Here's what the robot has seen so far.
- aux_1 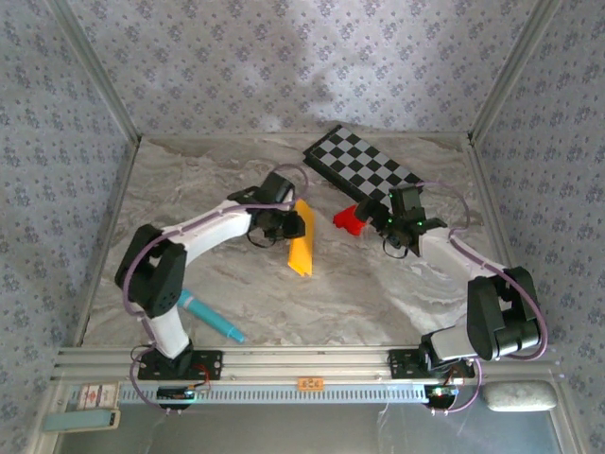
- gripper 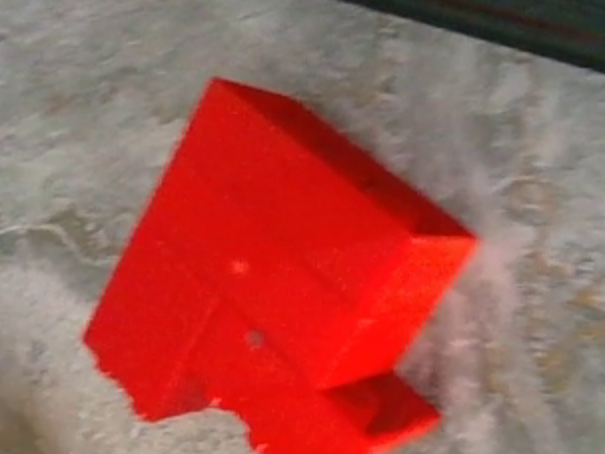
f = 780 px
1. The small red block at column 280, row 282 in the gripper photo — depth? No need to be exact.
16 centimeters
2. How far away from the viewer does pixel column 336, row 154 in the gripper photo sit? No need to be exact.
17 centimeters
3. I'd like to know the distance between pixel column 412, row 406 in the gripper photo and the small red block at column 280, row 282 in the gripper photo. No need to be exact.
4 centimeters
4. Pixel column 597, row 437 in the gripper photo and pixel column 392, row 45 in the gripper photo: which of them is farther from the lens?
pixel column 392, row 45 in the gripper photo
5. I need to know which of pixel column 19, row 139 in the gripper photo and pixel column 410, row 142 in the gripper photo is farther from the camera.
pixel column 19, row 139 in the gripper photo
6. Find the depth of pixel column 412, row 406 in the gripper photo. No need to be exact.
17 centimeters
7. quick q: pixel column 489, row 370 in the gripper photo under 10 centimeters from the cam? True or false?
false
